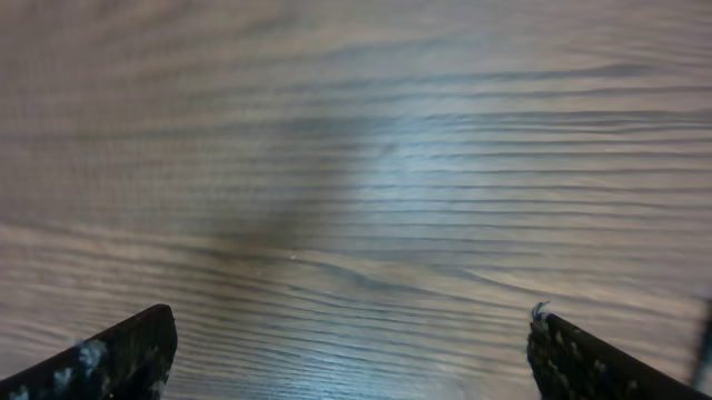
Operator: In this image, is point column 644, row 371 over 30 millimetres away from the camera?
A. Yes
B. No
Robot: A
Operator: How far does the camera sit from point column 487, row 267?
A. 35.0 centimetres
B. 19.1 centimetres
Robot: B
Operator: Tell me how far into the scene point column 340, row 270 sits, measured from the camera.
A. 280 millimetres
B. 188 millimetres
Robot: B
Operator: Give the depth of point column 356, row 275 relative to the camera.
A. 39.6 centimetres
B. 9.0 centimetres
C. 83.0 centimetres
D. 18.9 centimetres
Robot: D
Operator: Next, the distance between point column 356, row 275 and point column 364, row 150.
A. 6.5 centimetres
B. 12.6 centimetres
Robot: A
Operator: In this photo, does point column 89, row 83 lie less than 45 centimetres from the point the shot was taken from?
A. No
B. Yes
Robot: B
